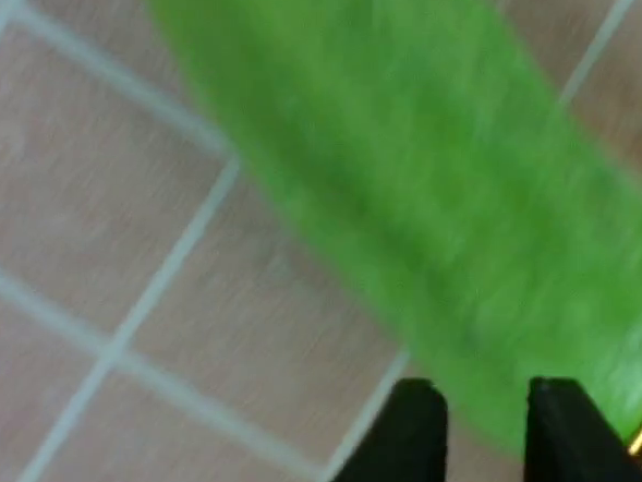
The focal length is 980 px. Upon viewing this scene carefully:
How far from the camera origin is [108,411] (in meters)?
0.190

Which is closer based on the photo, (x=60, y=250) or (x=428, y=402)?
(x=428, y=402)

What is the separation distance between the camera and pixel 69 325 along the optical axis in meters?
0.189

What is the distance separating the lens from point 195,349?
0.623 feet

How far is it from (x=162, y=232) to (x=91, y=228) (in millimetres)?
12

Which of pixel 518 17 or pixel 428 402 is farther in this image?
pixel 518 17

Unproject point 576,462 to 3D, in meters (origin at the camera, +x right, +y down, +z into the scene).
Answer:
(0.024, 0.021, 0.091)

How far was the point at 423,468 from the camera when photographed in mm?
92

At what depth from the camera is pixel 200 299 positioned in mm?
189

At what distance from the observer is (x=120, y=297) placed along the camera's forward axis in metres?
0.188

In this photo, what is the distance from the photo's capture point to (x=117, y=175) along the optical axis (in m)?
0.186

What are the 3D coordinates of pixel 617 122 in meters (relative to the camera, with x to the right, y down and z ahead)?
(0.058, -0.023, 0.187)

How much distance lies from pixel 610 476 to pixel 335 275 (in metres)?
0.104

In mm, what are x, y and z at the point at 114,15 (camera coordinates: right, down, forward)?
(-36, -41, 184)

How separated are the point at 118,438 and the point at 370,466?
0.352 ft

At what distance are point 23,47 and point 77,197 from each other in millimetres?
28

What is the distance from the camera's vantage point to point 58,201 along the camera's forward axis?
18.6 centimetres

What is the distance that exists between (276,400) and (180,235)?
3.6cm

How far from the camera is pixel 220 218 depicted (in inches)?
7.37

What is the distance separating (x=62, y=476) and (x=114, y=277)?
1.48 inches

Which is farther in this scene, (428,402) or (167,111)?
(167,111)
